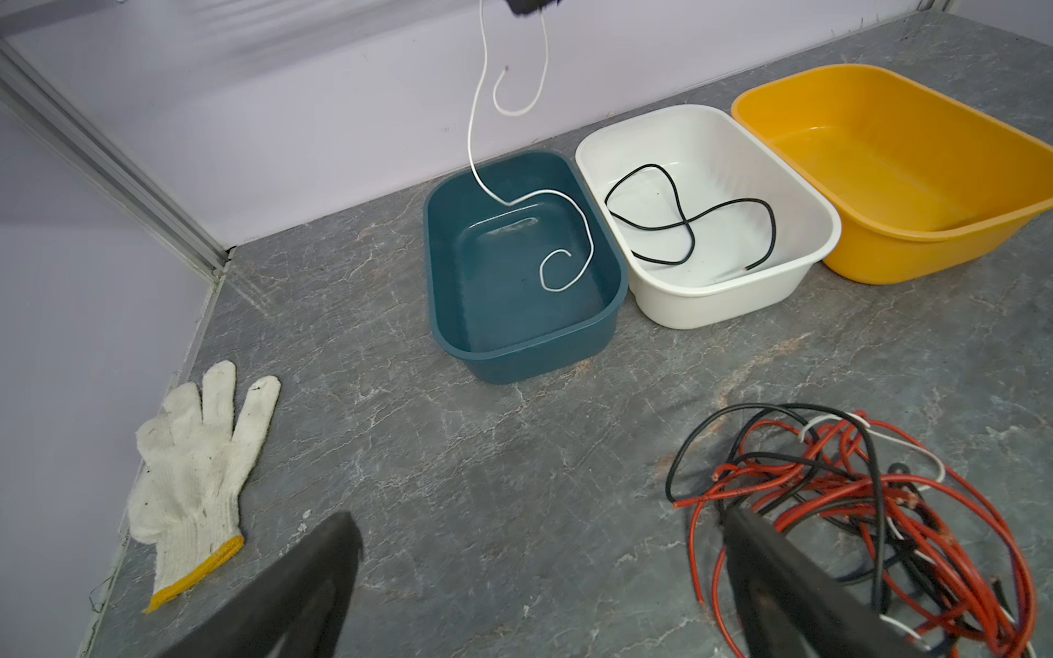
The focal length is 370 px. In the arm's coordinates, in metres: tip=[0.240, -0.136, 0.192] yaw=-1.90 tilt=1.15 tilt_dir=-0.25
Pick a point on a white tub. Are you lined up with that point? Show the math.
White tub: pixel (741, 302)
Where the gripper would land if lowered vertically: (578, 601)
Error right in the image: about 0.147 m
Error up in the image: about 0.177 m
Image right, in the arm's axes = (cos(yaw), sin(yaw)) = (cos(-1.90), sin(-1.90)) = (-0.323, -0.946)
Image up, in the arm's axes = (-sin(yaw), cos(yaw)) = (0.946, -0.323)
Move = error right * image right + error up * image up = 0.147 * (-0.323, -0.946) + 0.177 * (0.946, -0.323) = (0.120, -0.196) m
Target = tip + move = (0.240, -0.136) + (0.120, -0.196) = (0.360, -0.332) m
Distance to move = sqrt(0.120^2 + (-0.196)^2) = 0.230 m
Lined up (within 0.02 m)? 0.230 >= 0.02, so no
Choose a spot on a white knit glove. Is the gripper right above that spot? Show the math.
White knit glove: pixel (193, 455)
Where the gripper would land if lowered vertically: (578, 601)
Error right in the image: about -0.347 m
Error up in the image: about 0.111 m
Image right, in the arm's axes = (cos(yaw), sin(yaw)) = (cos(-1.90), sin(-1.90)) = (-0.323, -0.946)
Image up, in the arm's axes = (-sin(yaw), cos(yaw)) = (0.946, -0.323)
Move = error right * image right + error up * image up = -0.347 * (-0.323, -0.946) + 0.111 * (0.946, -0.323) = (0.217, 0.292) m
Target = tip + move = (0.240, -0.136) + (0.217, 0.292) = (0.457, 0.156) m
Distance to move = sqrt(0.217^2 + 0.292^2) = 0.364 m
Lined up (within 0.02 m)? 0.364 >= 0.02, so no
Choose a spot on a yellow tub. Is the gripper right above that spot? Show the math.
Yellow tub: pixel (912, 256)
Where the gripper would land if lowered vertically: (578, 601)
Error right in the image: about 0.271 m
Error up in the image: about 0.191 m
Image right, in the arm's axes = (cos(yaw), sin(yaw)) = (cos(-1.90), sin(-1.90)) = (-0.323, -0.946)
Image up, in the arm's axes = (-sin(yaw), cos(yaw)) = (0.946, -0.323)
Move = error right * image right + error up * image up = 0.271 * (-0.323, -0.946) + 0.191 * (0.946, -0.323) = (0.093, -0.318) m
Target = tip + move = (0.240, -0.136) + (0.093, -0.318) = (0.333, -0.454) m
Distance to move = sqrt(0.093^2 + (-0.318)^2) = 0.331 m
Lined up (within 0.02 m)? 0.331 >= 0.02, so no
